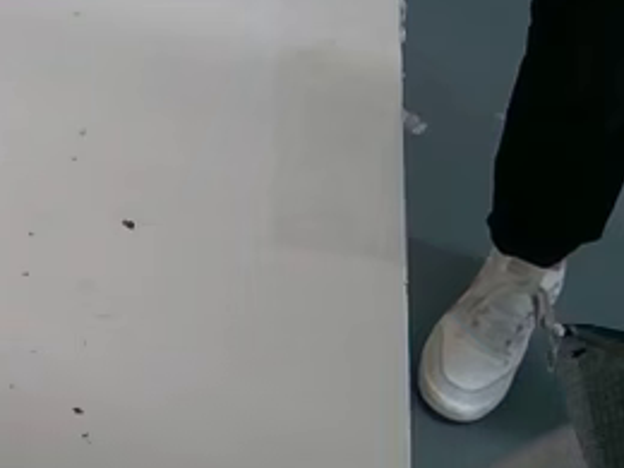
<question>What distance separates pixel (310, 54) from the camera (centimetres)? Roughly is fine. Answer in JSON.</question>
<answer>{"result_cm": 23}</answer>
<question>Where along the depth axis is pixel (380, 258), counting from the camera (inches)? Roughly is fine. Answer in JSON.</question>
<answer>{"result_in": 7}</answer>
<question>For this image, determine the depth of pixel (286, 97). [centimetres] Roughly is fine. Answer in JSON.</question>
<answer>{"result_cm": 21}</answer>
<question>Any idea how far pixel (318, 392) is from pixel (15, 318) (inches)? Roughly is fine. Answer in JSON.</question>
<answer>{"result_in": 2}</answer>
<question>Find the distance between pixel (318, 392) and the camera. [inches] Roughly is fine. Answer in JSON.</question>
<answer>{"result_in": 6}</answer>
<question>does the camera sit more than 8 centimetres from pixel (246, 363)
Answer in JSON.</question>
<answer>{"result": true}</answer>
